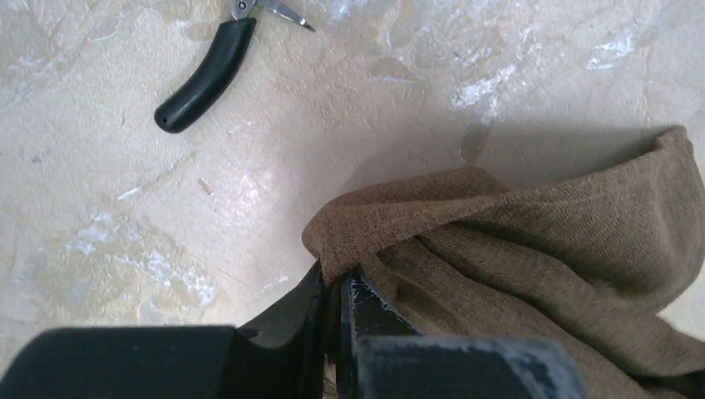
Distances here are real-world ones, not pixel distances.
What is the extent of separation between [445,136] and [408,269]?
0.068 meters

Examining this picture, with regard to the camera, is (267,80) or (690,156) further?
(690,156)

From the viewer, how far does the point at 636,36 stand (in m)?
0.169

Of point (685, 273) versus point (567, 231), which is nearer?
point (567, 231)

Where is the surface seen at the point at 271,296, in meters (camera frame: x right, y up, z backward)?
(-0.048, -0.052, -0.200)

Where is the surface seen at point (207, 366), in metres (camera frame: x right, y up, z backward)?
(-0.014, -0.015, -0.032)

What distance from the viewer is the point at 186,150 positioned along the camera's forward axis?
164mm

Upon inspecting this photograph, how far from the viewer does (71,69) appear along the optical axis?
0.478 feet

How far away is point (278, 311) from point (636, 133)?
206 mm

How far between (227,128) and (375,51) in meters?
0.075

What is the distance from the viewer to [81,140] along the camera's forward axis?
0.513ft

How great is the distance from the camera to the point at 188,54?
14.9 centimetres

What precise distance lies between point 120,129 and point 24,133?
3.9 cm

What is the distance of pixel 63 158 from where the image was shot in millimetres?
158

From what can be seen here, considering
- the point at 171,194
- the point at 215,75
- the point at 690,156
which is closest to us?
the point at 215,75

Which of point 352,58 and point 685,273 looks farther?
point 685,273

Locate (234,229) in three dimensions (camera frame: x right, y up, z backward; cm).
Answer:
(-6.3, -1.4, -18.2)

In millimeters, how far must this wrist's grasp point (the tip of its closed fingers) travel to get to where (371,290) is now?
46

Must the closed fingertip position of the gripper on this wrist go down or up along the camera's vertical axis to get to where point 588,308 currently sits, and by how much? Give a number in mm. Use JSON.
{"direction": "down", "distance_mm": 34}

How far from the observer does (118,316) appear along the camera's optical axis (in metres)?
0.192

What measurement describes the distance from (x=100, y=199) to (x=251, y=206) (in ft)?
0.229

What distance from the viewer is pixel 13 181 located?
0.159 meters

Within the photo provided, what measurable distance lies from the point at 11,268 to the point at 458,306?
224 mm

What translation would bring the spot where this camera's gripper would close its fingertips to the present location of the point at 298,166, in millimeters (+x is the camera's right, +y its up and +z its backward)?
(-21, 43, -25)

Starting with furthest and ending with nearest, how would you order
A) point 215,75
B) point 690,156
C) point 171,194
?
point 690,156 → point 171,194 → point 215,75

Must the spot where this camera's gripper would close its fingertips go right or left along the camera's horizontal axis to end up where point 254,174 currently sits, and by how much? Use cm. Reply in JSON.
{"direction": "left", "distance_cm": 4.2}

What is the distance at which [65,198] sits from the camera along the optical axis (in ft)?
0.542
